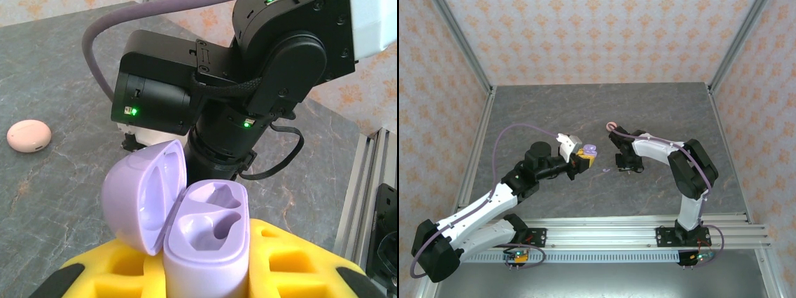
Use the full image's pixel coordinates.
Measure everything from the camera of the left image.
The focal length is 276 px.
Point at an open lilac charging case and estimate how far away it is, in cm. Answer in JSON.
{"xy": [207, 234], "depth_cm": 7.4}
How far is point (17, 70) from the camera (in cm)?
46.0
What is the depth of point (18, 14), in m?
0.553
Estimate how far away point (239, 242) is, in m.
0.063
